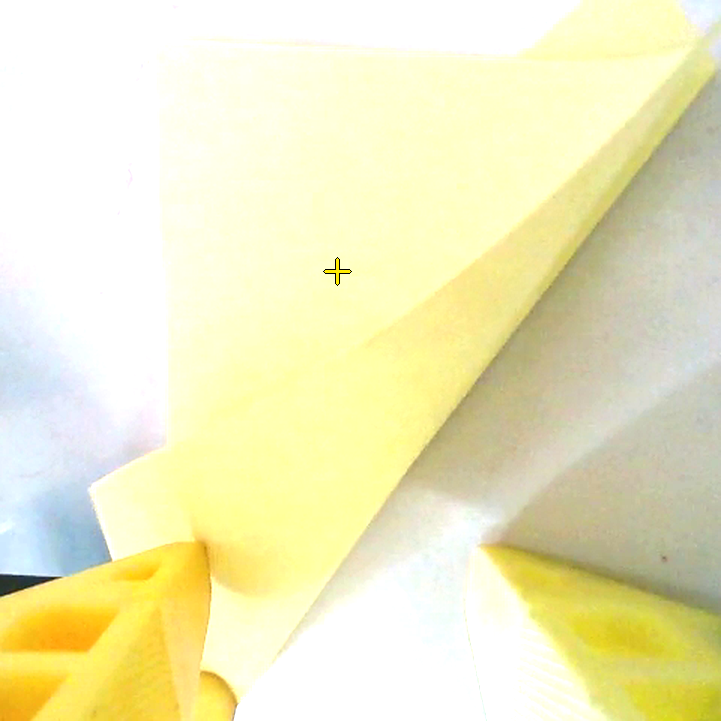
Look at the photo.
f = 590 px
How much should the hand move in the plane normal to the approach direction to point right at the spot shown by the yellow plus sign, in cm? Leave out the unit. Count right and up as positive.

-0.1, 4.3

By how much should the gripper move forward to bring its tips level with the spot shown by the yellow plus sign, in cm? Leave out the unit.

2.1

